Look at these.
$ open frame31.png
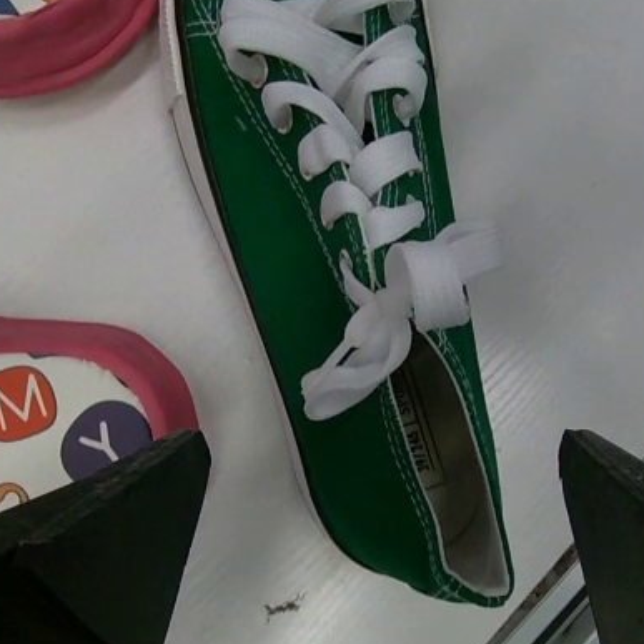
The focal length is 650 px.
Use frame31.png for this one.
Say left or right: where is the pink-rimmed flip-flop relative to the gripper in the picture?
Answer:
left
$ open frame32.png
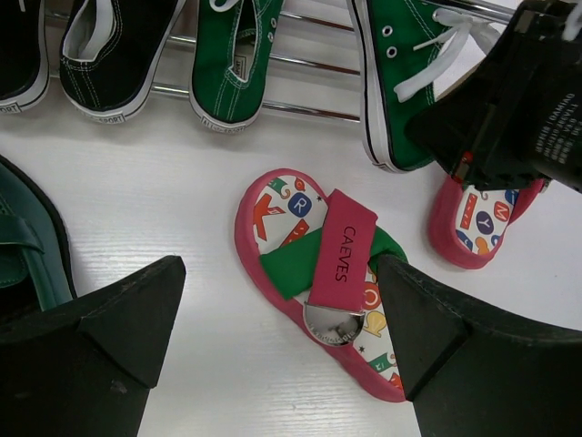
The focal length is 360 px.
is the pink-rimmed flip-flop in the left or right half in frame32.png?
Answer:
right
